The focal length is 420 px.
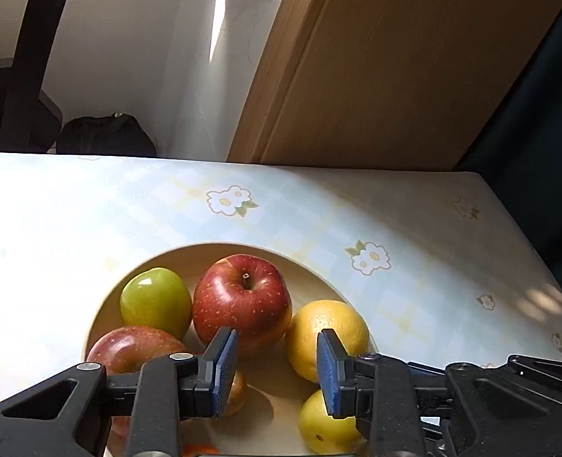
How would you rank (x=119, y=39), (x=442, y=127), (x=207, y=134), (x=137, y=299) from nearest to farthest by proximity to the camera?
(x=137, y=299) < (x=442, y=127) < (x=207, y=134) < (x=119, y=39)

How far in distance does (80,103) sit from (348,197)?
78.2 cm

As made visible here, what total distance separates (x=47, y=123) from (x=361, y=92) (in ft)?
1.85

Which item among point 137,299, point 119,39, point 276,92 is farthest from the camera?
point 119,39

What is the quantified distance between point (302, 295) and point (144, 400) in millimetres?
225

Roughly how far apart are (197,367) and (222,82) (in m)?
0.51

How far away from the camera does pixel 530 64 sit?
1.440 ft

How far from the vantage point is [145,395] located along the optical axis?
0.263 feet

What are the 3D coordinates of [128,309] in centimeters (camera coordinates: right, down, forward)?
(-8.8, 4.7, 23.0)

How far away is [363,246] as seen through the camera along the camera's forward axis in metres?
0.38

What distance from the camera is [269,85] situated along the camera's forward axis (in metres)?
0.40

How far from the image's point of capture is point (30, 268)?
255 mm

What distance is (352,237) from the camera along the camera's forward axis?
383mm

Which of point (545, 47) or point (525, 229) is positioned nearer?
point (545, 47)

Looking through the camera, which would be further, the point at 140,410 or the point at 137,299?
the point at 137,299

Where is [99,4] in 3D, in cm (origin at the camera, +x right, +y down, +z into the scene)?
(-38.2, -47.6, 74.4)

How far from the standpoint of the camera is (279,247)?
34.6 centimetres

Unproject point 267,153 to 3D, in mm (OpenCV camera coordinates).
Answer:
(-14, -78, 434)

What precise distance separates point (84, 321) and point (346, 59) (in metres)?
0.31

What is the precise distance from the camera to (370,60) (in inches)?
14.93

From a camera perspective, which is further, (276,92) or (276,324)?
(276,92)

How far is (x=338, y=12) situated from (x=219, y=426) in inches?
13.01

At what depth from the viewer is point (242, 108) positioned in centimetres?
48.2
